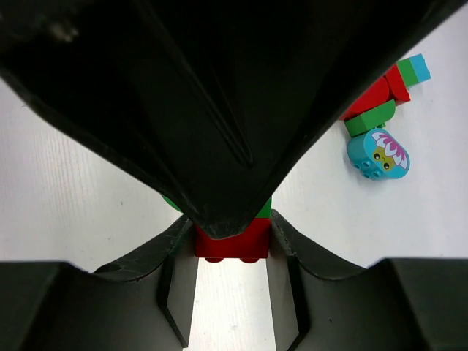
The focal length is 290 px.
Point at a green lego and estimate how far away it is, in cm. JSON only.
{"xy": [376, 117], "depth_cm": 30.8}
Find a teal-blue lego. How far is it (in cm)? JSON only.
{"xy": [376, 153], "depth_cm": 30.4}
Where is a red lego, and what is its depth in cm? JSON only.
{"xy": [249, 246], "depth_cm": 12.2}
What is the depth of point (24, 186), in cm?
26.6
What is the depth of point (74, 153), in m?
0.277
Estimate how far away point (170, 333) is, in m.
0.083
